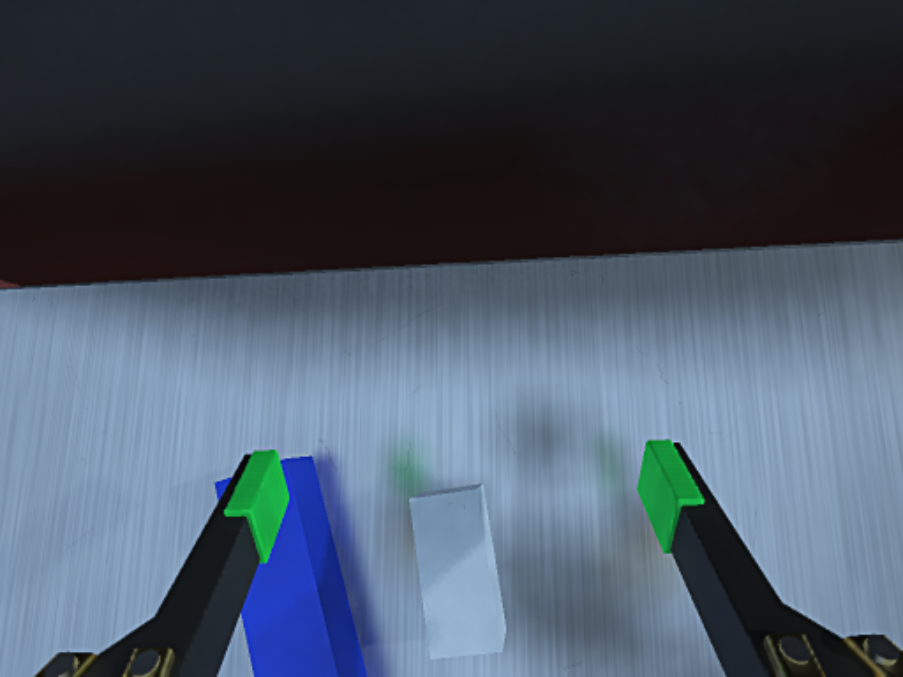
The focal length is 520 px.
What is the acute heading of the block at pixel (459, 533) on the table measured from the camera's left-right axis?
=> 81 deg
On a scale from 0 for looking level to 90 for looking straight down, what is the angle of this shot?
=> 76 deg
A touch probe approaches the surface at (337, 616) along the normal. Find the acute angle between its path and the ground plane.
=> 0 deg
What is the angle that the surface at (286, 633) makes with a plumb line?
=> 90 deg
